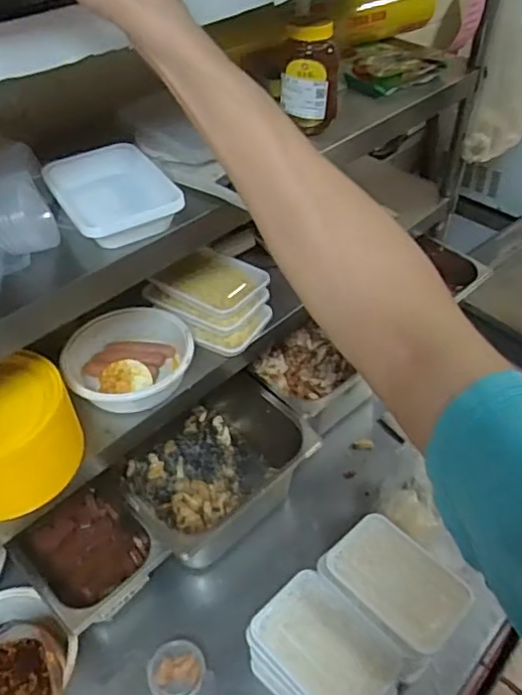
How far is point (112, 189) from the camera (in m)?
0.653
